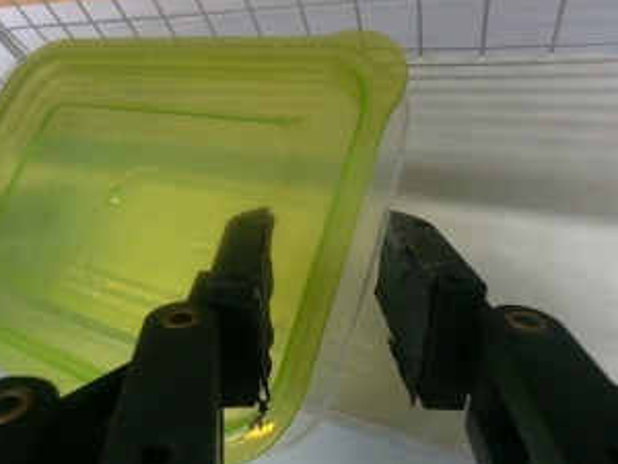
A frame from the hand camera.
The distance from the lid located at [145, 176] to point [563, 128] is 0.157 m.
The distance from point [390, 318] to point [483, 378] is 0.029 m.
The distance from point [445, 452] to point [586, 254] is 0.073 m.
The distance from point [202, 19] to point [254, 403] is 0.263 m.
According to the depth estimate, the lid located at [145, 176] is 0.175 m from the camera.
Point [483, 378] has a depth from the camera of 0.075 m.
